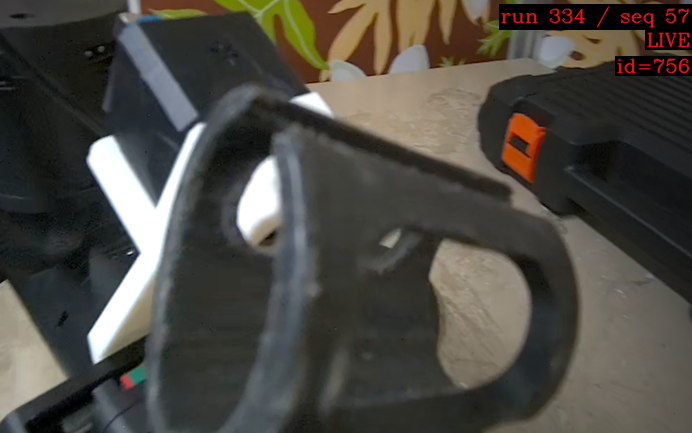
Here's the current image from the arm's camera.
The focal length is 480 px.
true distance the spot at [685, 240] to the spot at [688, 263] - 18 millimeters
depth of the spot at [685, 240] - 309 millimeters
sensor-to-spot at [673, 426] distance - 263 millimeters
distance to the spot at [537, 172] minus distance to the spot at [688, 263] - 109 millimeters
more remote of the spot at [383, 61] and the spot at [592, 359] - The spot at [383, 61]
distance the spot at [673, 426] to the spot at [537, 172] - 204 millimeters
